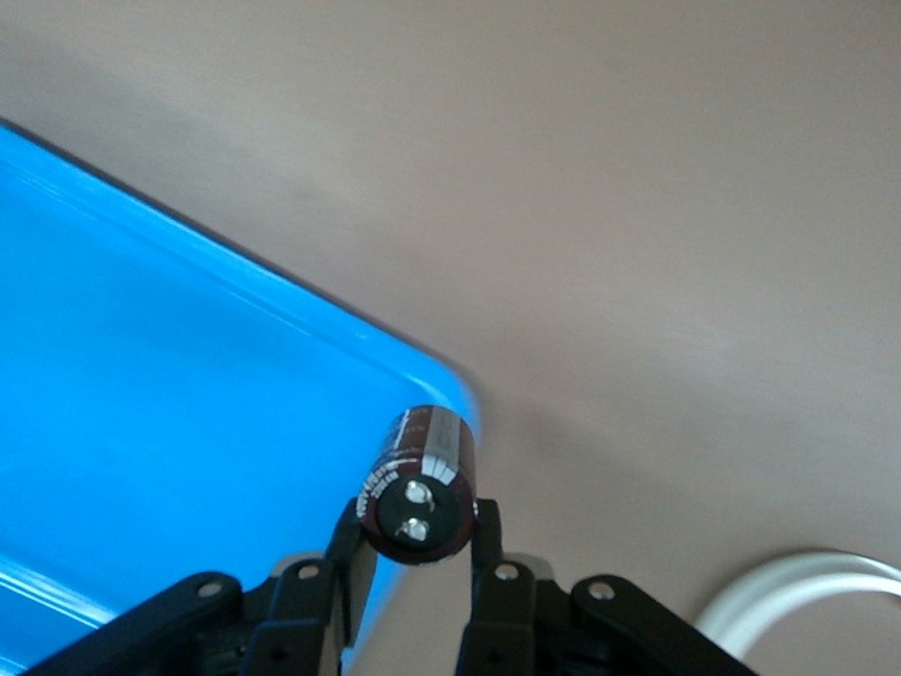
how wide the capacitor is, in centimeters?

2.9 cm

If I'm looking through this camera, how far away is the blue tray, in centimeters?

29.4 cm

